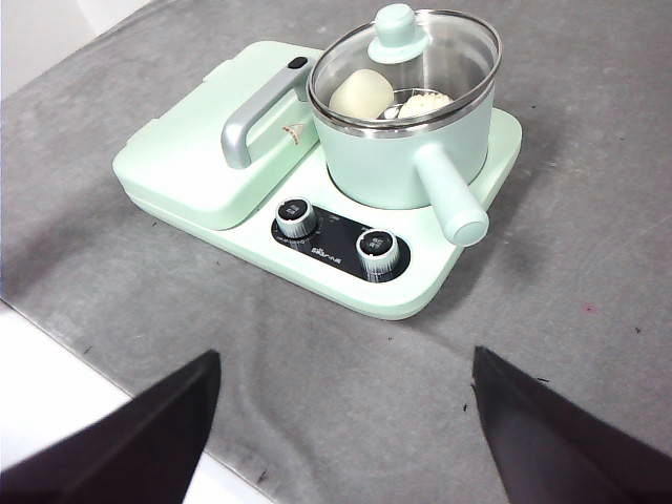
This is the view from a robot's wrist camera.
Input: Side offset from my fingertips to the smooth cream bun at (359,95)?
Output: 0.013 metres right
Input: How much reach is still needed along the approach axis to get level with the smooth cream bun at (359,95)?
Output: 0.337 metres
